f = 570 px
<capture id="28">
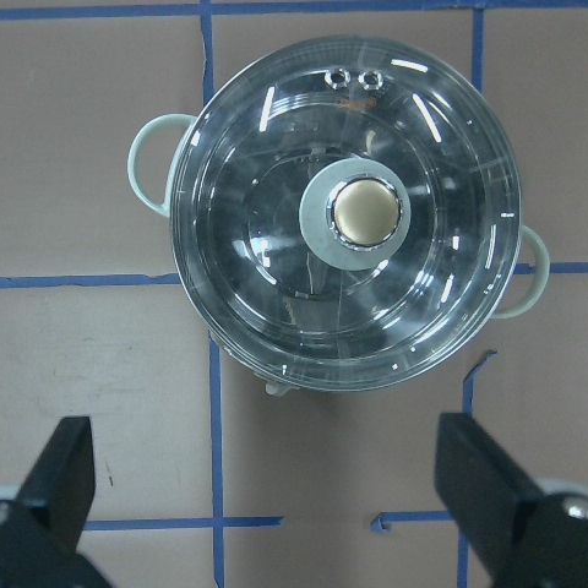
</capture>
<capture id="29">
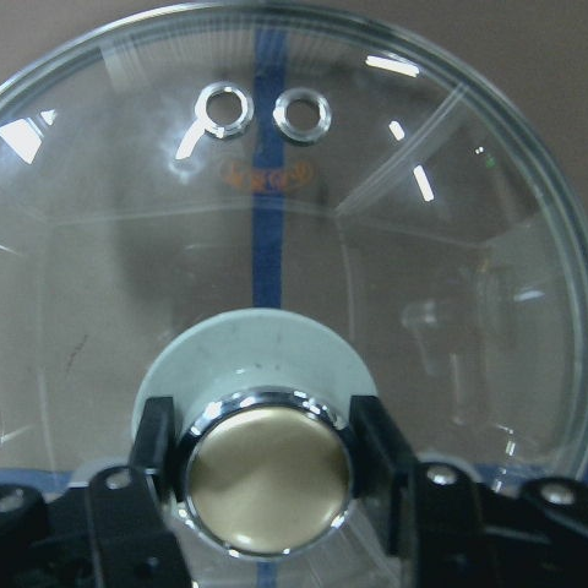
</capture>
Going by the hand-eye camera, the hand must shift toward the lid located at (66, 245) up.
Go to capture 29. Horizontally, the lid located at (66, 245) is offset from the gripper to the left.
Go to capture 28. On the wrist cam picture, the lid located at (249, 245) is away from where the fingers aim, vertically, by 13 mm up.
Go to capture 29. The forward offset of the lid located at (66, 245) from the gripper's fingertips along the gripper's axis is 44 mm.
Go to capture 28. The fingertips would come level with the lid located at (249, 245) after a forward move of 308 mm.
